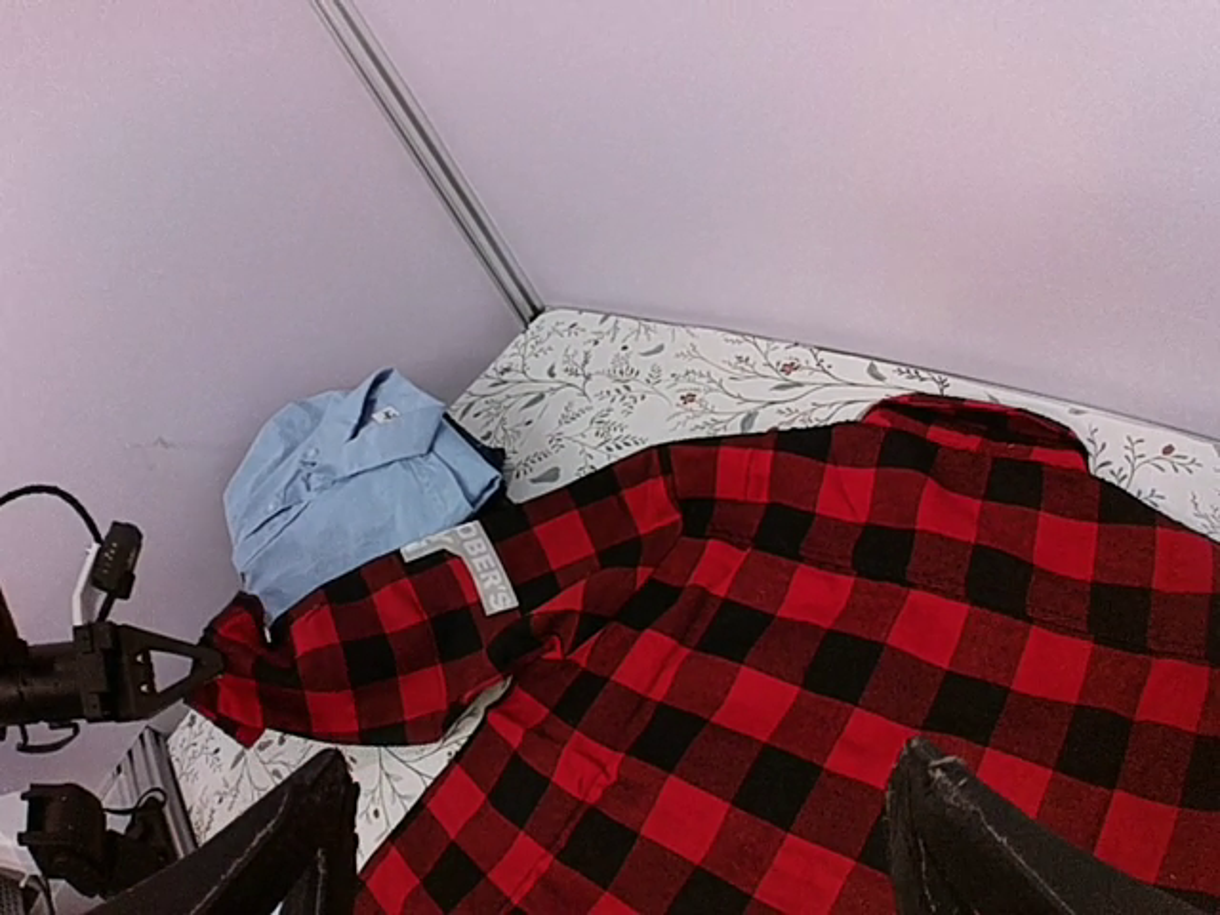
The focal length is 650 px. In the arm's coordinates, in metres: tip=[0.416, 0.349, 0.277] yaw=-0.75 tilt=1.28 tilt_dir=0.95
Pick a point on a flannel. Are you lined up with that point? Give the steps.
Flannel: pixel (752, 610)
Going straight down, the gripper lands at: (839, 905)
Gap right in the image ≈ -0.023 m
Gap up in the image ≈ 0.190 m
Image right, in the arm's axes = (cos(yaw), sin(yaw)) = (cos(-0.75), sin(-0.75)) = (0.732, -0.682)
Image up, in the arm's axes = (-sin(yaw), cos(yaw)) = (0.682, 0.732)
Move = gap right × image right + gap up × image up = -0.023 × (0.732, -0.682) + 0.190 × (0.682, 0.732) = (0.113, 0.155) m
New position = tip + move = (0.416, 0.349) + (0.113, 0.155) = (0.529, 0.504) m
Length of the move = √(0.113² + 0.155²) = 0.192 m
Lined up (within 0.02 m)? 0.192 ≥ 0.02, so no
